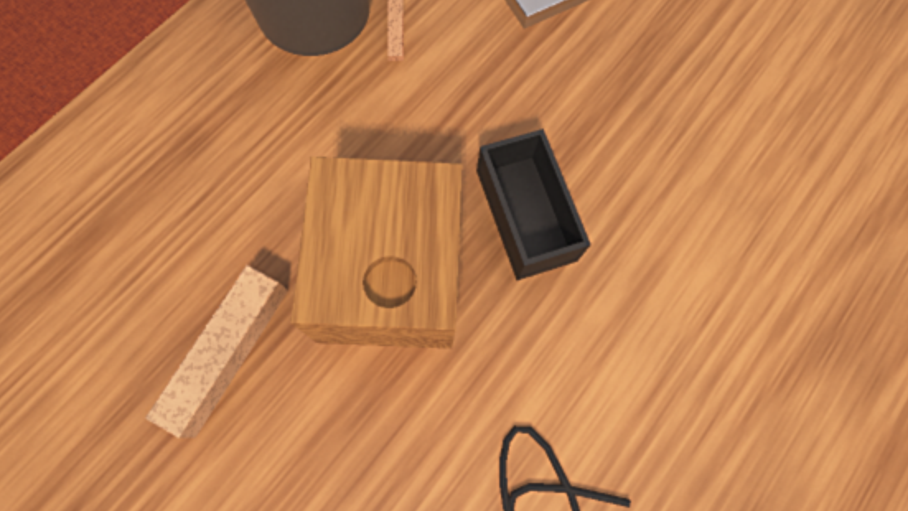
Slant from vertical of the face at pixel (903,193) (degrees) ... 90 degrees
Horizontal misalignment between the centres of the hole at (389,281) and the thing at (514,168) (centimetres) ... 9.9 centimetres
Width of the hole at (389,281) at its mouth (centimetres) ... 2.6 centimetres
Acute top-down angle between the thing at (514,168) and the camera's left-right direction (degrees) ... 72 degrees
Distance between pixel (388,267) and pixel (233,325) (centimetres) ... 9.5 centimetres
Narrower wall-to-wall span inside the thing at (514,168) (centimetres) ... 3.4 centimetres
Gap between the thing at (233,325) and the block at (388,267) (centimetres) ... 2.0 centimetres
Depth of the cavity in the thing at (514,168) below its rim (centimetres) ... 3.2 centimetres
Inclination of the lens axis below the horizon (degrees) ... 74 degrees
